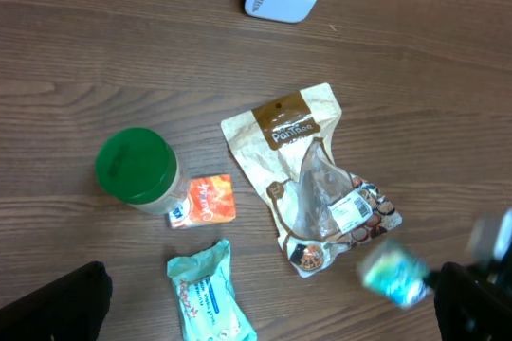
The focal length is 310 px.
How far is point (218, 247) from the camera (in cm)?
34.9
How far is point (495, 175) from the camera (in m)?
0.529
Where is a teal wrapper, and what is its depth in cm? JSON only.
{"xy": [213, 318], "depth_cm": 33.4}
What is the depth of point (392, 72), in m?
0.479
